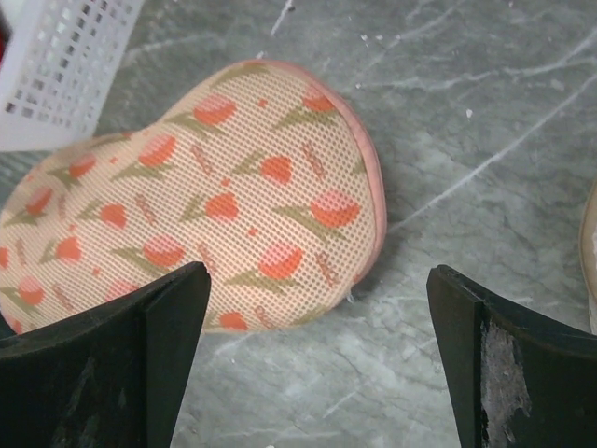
In this wrist photo, which way must the white basket at pixel [38, 114] be shifted sideways to sit at the horizontal centre?
Answer:
Right
Would the fingertips overshoot the white basket at pixel [38, 114] if the gripper advanced 0.066 meters? Reply YES or NO.
Answer:
NO
